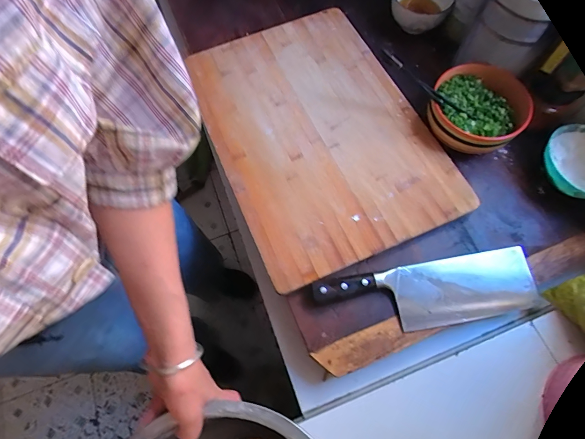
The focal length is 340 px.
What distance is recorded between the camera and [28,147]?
0.170 m

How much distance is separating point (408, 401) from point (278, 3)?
78.9 cm

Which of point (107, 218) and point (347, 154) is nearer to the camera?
point (107, 218)

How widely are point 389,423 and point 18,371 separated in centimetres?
50.2

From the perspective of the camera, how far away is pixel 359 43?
64.9cm

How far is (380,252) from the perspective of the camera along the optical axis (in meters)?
0.500

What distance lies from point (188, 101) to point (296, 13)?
589 millimetres

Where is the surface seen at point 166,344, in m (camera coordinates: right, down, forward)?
(-0.122, 0.120, 0.323)

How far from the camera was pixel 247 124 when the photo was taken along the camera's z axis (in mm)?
584

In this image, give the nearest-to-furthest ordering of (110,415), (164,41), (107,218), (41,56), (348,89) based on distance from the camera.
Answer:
(41,56) → (164,41) → (107,218) → (348,89) → (110,415)

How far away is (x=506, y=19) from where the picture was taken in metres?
0.517

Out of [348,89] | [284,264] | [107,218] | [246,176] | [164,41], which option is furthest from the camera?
[348,89]

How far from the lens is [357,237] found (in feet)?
1.661

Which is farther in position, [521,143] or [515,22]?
[521,143]

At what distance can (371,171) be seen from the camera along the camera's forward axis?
21.64 inches

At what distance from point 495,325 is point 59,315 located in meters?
0.523

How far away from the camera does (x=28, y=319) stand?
0.744 ft

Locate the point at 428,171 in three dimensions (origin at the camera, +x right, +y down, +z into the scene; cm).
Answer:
(22.3, -7.8, 54.8)

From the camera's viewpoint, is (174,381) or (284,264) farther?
(284,264)

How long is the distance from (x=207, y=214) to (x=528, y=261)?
1102mm

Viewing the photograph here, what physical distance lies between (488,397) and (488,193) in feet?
1.019

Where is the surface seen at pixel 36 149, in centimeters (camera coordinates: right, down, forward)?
(-13.2, -3.6, 17.3)

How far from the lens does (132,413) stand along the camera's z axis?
1.123 metres
